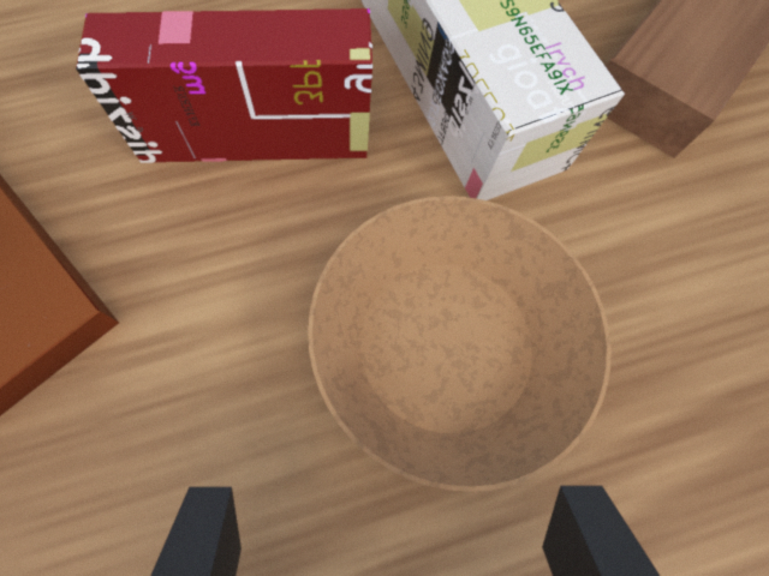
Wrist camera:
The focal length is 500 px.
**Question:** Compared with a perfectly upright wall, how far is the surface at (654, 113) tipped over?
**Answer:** 0°.

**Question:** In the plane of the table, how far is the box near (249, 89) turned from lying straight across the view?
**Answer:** 3°.

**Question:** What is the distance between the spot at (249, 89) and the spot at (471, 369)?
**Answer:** 4.4 in.

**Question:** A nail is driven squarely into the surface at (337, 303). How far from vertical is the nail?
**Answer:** 54°.

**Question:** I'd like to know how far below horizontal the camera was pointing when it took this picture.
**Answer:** 71°.

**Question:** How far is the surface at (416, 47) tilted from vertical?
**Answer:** 0°.

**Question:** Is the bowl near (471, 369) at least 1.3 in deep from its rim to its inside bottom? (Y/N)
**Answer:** N.

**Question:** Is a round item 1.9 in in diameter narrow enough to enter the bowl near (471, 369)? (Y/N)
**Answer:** Y.

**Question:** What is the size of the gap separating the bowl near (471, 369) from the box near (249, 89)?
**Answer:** 1.4 in.

